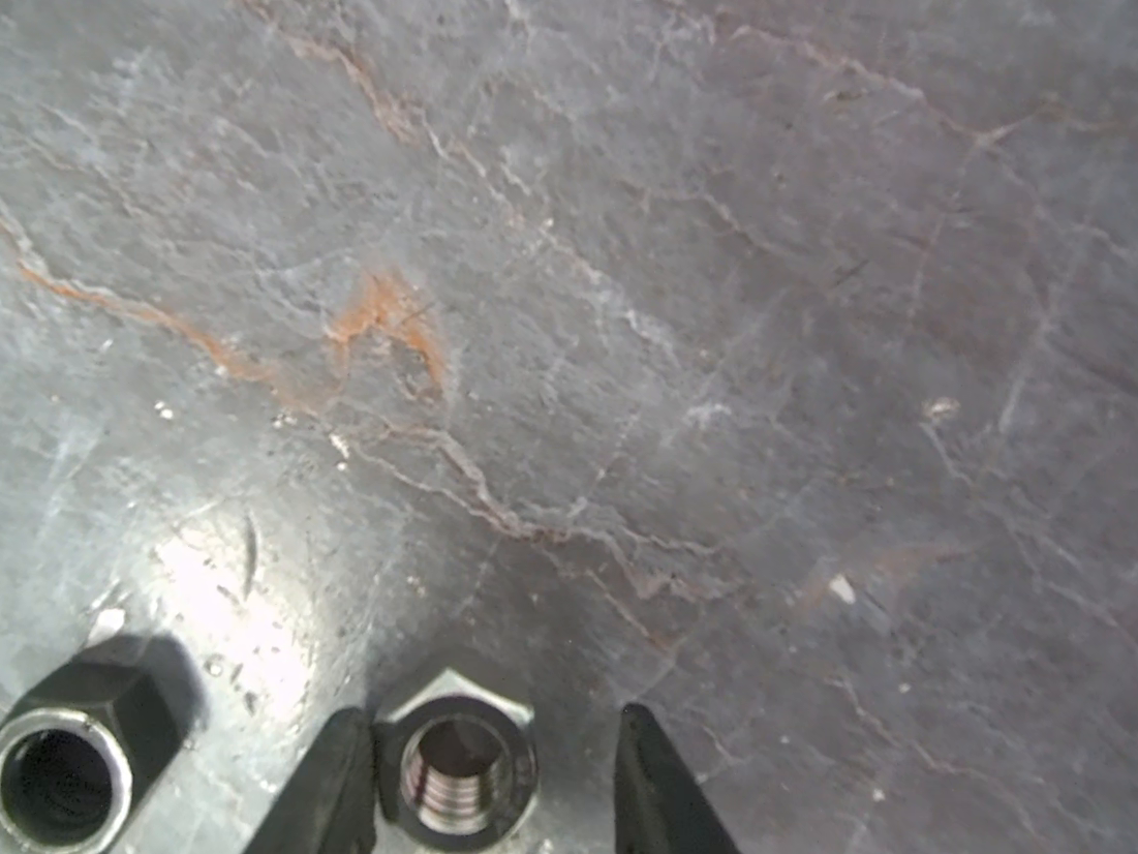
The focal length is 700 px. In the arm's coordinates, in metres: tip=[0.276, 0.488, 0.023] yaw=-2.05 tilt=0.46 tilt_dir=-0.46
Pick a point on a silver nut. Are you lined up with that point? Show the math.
Silver nut: pixel (462, 772)
Spot straight below the gripper: (487, 745)
Offset right in the picture ≈ -0.003 m
Offset up in the picture ≈ -0.006 m
Picture right, in the arm's axes = (cos(yaw), sin(yaw)) = (cos(-2.05), sin(-2.05)) = (-0.461, -0.887)
Picture up, in the arm's axes = (-sin(yaw), cos(yaw)) = (0.887, -0.461)
Move = offset right · picture right + offset up · picture up = -0.003 · (-0.461, -0.887) + (-0.006) · (0.887, -0.461) = (-0.004, 0.005) m
New position = tip + move = (0.276, 0.488) + (-0.004, 0.005) = (0.272, 0.493) m
Distance to move = √((-0.004)² + 0.005²) = 0.006 m
Lined up (within 0.02 m)? 0.006 < 0.02, so yes
